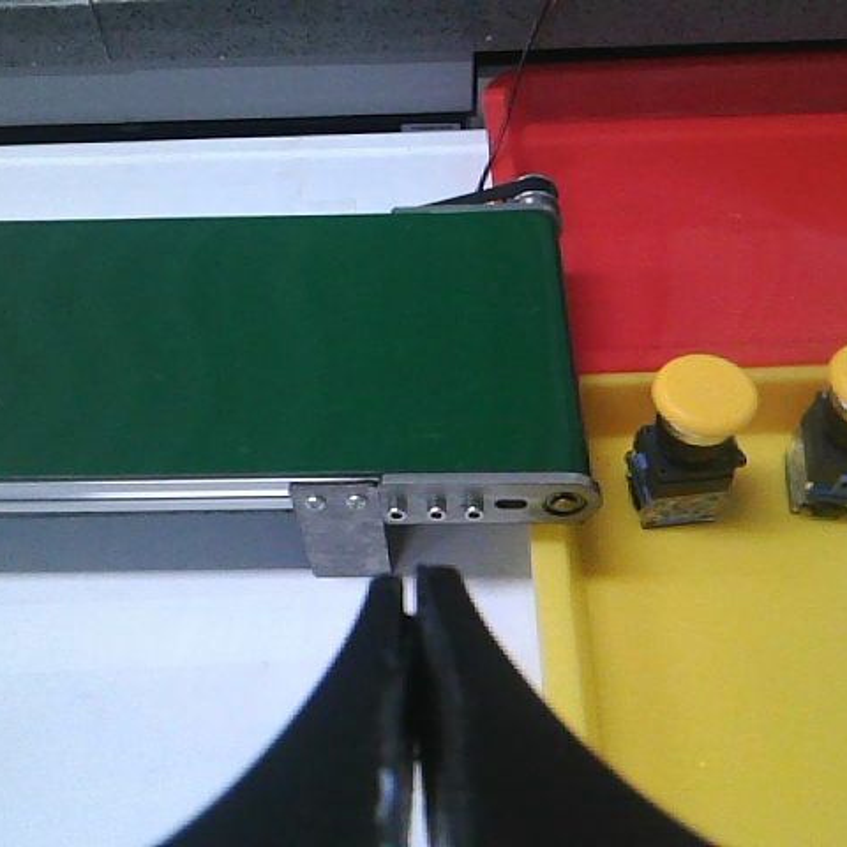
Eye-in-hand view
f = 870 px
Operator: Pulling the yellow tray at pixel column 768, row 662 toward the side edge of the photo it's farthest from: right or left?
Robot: left
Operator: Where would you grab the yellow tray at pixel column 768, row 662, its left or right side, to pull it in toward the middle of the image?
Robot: left
